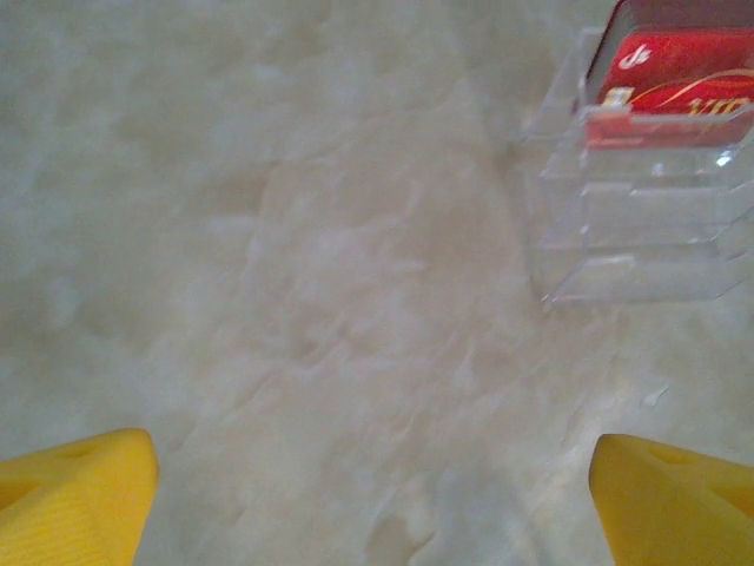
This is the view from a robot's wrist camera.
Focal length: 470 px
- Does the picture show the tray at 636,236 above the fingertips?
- Yes
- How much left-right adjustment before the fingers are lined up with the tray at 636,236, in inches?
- Right 5.8 in
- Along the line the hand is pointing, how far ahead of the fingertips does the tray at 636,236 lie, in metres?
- 0.175 m
